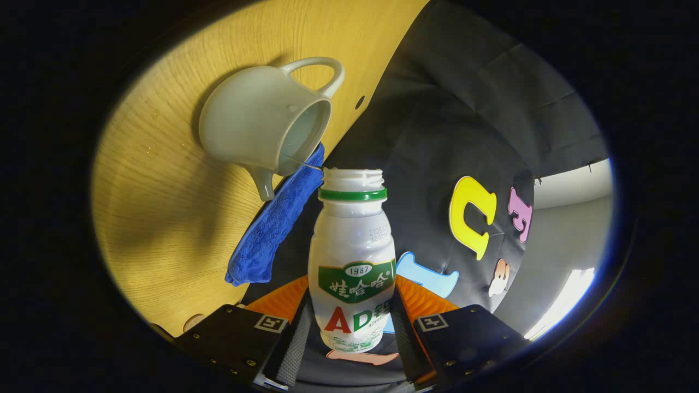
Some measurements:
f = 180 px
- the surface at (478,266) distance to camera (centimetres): 50
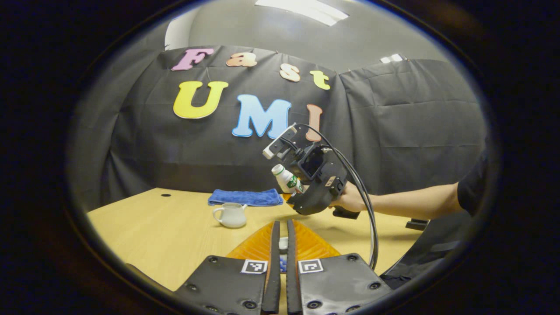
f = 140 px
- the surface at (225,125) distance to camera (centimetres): 79
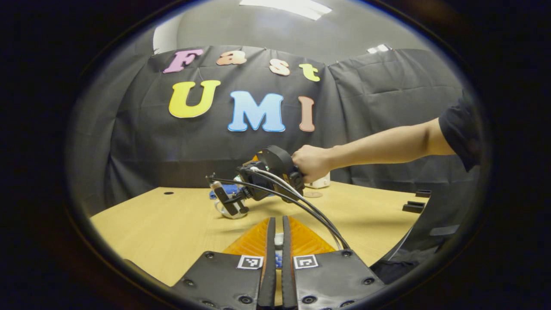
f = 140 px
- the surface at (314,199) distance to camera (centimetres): 57
